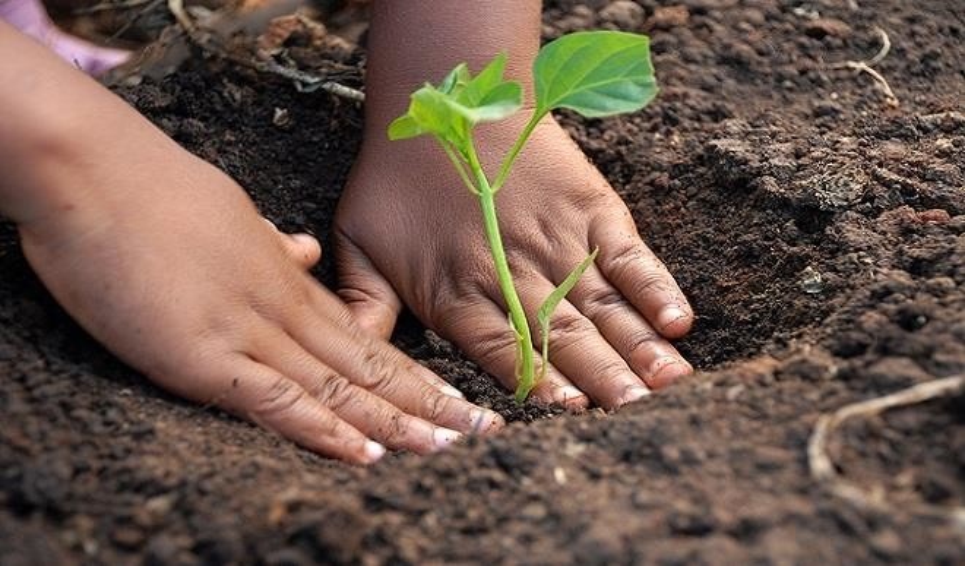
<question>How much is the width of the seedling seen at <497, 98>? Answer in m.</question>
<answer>0.07 m.</answer>
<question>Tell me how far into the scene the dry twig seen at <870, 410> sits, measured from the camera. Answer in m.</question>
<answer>0.50 m.</answer>
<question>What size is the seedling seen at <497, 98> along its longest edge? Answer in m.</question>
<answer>0.10 m.</answer>
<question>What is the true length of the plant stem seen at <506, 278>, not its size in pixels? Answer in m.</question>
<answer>0.08 m.</answer>
